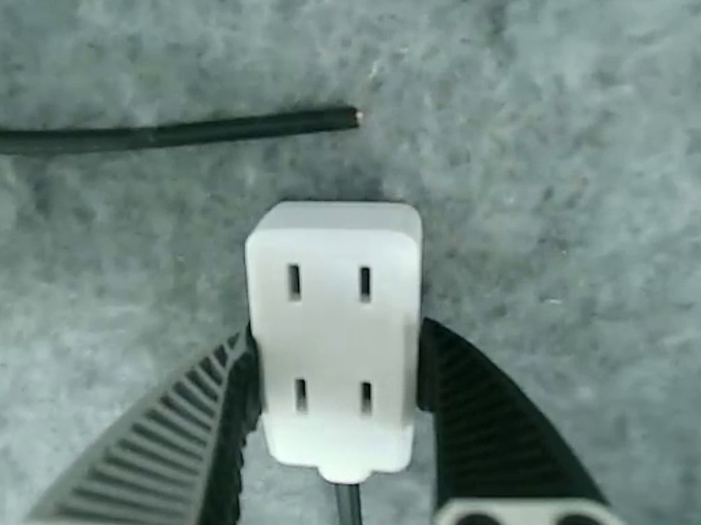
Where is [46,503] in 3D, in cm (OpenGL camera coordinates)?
(-3.9, -3.1, -8.0)

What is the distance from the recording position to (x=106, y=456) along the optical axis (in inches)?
3.50

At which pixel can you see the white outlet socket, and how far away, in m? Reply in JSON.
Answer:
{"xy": [334, 335], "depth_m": 0.110}

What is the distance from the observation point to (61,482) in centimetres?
8.4

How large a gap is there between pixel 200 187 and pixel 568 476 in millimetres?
80

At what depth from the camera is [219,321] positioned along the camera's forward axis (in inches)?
5.13

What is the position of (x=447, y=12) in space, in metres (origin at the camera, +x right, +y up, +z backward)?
(0.017, 0.044, -0.106)

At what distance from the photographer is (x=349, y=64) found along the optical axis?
10.9 centimetres

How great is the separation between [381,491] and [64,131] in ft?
0.34

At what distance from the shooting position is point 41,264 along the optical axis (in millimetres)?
125

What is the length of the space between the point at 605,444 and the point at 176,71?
0.399ft

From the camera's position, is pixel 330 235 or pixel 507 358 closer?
pixel 330 235

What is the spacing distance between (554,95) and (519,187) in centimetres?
1.8

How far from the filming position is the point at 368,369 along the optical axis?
0.11 metres

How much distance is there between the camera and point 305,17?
106 mm

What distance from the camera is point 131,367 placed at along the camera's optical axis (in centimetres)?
13.5

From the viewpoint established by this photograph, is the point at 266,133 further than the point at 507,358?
No
